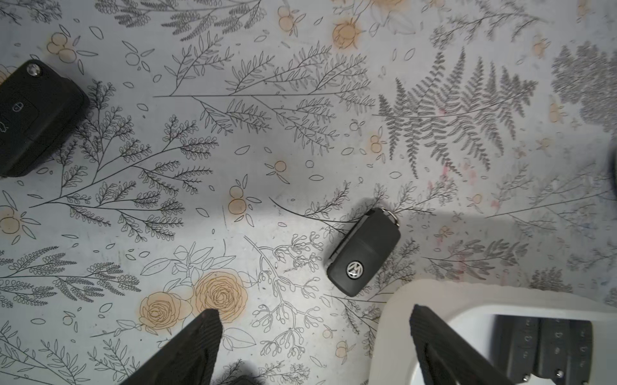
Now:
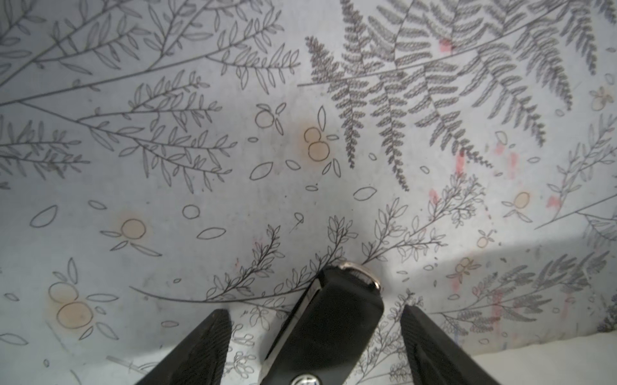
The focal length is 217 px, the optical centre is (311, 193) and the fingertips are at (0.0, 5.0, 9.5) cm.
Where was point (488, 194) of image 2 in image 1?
[459, 191]
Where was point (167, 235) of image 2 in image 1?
[295, 173]
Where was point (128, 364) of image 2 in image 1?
[253, 244]
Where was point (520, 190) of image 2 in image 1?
[476, 192]
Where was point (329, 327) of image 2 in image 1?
[372, 236]
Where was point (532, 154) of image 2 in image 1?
[483, 174]
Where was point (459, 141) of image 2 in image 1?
[445, 158]
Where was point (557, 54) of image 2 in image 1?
[495, 126]
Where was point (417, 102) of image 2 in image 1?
[426, 134]
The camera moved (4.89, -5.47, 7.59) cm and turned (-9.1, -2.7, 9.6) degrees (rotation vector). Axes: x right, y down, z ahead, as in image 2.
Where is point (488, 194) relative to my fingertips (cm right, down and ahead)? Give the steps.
Same point in image 1: (459, 191)
Lens distortion: small
Corrected for the turn = (459, 191) rotated by (9.1, 2.7, -9.6) degrees = (473, 128)
Parallax in y = 128 - 194 = -66 px
Pixels from centre = 128 - 193 = -65 px
Depth = (focal length * move down - pixels from centre * move ahead) / parallax = (217 * (-5.47) - (-65) * 7.59) / (-66) = (-1186.99 - (-493.35)) / (-66) = -693.64 / (-66) = 10.5 cm
Right of the camera = (x - centre x) * depth / focal length = (488 - 311) * 10.5 / 217 = 8.6 cm
Down from the camera = (y - centre y) * depth / focal length = (194 - 193) * 10.5 / 217 = 0.0 cm
From the fingertips = (right, down, depth) - fingertips = (8.6, 0.0, 10.5) - (0.0, 5.0, 9.5) = (8.6, -5.0, 1.0) cm
Between the fingers? no
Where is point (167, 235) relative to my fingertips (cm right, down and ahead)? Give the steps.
Same point in image 1: (295, 173)
Lens distortion: small
Corrected for the turn = (295, 173) rotated by (9.1, 2.7, -9.6) degrees = (299, 140)
Parallax in x = 299 - 167 = 132 px
Pixels from centre = 299 - 311 = -12 px
Depth = (focal length * move right - pixels from centre * move ahead) / parallax = (217 * 4.89 - (-12) * 7.59) / 132 = (1061.13 - (-91.08)) / 132 = 1152.21 / 132 = 8.7 cm
Right of the camera = (x - centre x) * depth / focal length = (167 - 311) * 8.7 / 217 = -5.8 cm
Down from the camera = (y - centre y) * depth / focal length = (235 - 193) * 8.7 / 217 = 1.7 cm
From the fingertips = (right, down, depth) - fingertips = (-5.8, 1.7, 8.7) - (0.0, 5.0, 9.5) = (-5.8, -3.3, -0.8) cm
Between the fingers? no
